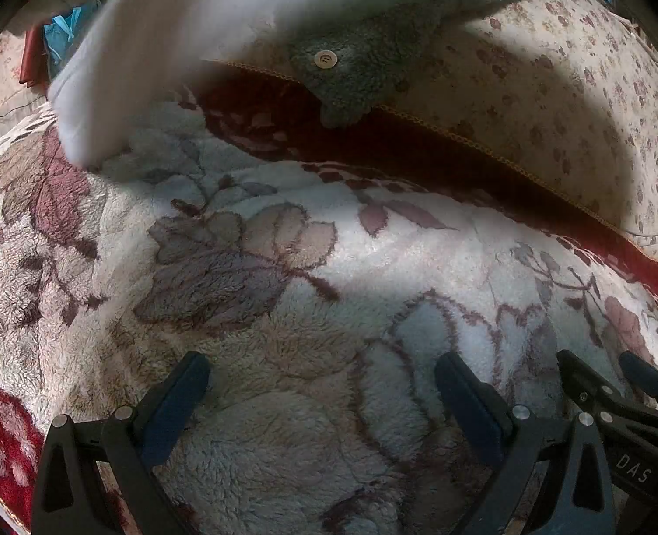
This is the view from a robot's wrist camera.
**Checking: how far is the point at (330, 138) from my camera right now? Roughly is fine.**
Approx. 11 inches

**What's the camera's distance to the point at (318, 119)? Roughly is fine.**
Approx. 11 inches

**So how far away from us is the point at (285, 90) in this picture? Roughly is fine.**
Approx. 11 inches

